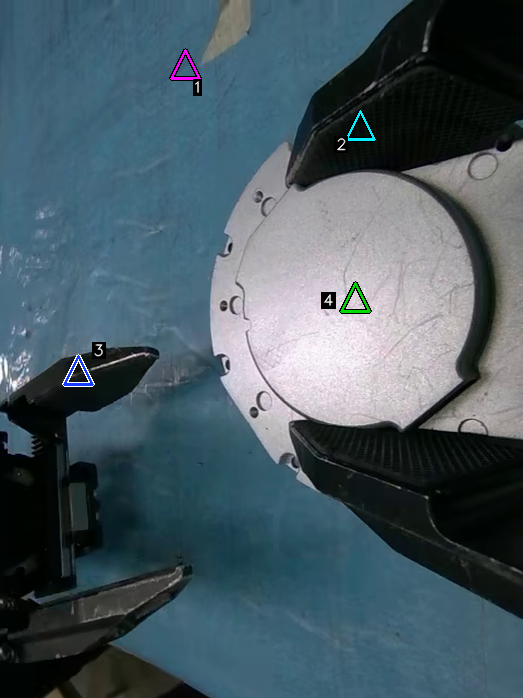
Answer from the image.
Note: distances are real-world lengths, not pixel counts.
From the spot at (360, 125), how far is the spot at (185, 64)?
17.5 cm
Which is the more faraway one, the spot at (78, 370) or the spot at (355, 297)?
the spot at (78, 370)
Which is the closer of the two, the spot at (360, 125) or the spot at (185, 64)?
the spot at (360, 125)
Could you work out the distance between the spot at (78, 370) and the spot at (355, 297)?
11.0 cm
